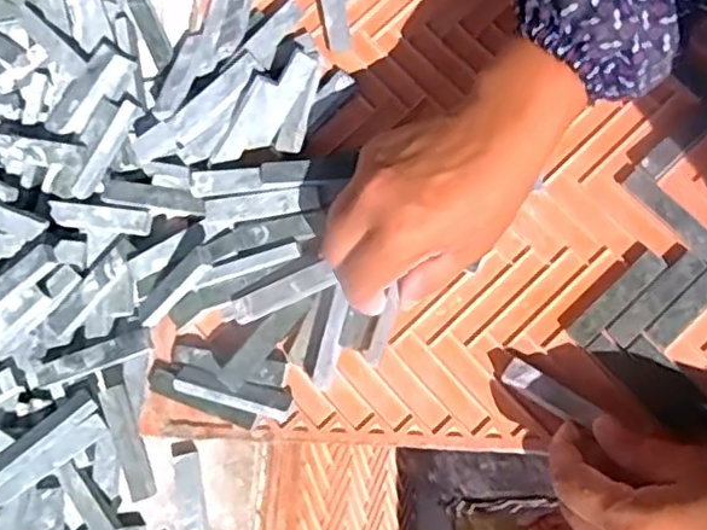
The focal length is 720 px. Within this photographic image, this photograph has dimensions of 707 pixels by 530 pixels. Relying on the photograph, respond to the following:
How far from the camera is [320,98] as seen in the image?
1.398 feet

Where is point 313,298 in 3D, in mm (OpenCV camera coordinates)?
(-21, 18, 399)

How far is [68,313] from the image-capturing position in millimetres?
425

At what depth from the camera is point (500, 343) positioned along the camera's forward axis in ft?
1.28

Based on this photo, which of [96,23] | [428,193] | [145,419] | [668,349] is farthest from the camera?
[96,23]

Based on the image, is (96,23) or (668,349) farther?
(96,23)

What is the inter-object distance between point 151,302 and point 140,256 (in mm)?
26

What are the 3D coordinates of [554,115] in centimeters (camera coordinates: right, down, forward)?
(9.3, -7.0, 32.5)

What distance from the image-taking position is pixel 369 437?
393mm

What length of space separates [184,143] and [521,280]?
20.6cm

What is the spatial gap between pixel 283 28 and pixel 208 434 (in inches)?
9.36

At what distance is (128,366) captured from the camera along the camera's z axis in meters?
0.43

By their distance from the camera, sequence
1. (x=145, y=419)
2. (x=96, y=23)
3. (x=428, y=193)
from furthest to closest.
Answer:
(x=96, y=23) > (x=145, y=419) > (x=428, y=193)

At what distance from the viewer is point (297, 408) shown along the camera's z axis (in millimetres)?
403

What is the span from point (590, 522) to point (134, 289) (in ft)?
0.91

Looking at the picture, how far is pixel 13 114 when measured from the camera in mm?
452

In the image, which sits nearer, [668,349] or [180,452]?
[668,349]

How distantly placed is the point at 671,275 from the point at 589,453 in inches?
4.10

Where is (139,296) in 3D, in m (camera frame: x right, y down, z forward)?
(-0.118, 0.017, 0.422)

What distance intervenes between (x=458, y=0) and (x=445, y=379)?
0.22 meters

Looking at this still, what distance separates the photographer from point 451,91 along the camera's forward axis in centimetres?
41.8

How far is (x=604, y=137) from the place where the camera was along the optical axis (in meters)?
0.40

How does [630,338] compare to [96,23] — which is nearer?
[630,338]
